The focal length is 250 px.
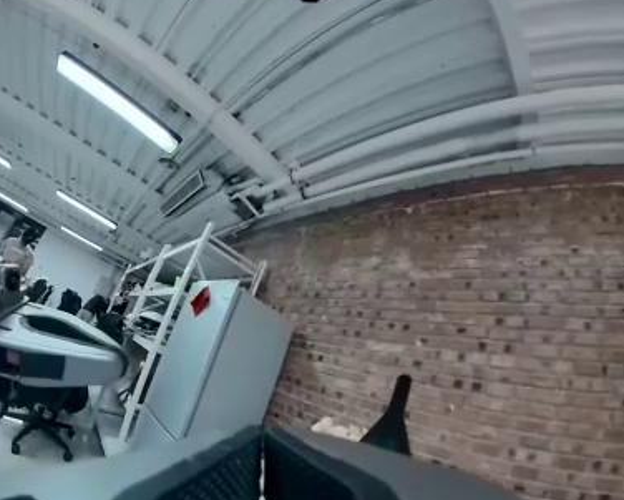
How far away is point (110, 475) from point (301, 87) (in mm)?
2132

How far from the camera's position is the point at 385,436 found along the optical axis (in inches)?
19.75

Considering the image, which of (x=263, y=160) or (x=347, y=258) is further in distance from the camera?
(x=263, y=160)

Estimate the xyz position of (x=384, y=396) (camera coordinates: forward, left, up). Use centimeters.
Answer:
(110.0, -37.7, -69.4)

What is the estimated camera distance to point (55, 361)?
100mm

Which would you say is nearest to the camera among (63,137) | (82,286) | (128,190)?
(63,137)

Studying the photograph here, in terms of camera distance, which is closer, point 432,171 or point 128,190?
point 432,171

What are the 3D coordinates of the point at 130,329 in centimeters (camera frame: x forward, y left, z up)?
(177.3, 159.5, -66.6)

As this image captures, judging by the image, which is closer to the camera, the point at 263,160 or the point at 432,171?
the point at 432,171

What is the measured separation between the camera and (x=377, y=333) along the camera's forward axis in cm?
133.3

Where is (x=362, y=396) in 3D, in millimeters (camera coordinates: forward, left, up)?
(1157, -283, -731)

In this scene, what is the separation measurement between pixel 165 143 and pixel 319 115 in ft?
4.240

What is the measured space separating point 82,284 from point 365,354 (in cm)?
683.3

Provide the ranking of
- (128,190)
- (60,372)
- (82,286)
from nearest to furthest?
(60,372) → (128,190) → (82,286)

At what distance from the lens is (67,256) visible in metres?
4.449

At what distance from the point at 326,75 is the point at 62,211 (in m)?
6.513

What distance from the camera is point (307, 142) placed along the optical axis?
2.158 meters

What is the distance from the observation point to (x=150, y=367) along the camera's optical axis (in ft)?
4.164

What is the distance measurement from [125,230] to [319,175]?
4763mm

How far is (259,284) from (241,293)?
3.081 ft

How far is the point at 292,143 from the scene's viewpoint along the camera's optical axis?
2207 mm

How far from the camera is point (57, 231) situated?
4352mm

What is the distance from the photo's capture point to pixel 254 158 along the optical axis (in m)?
2.179
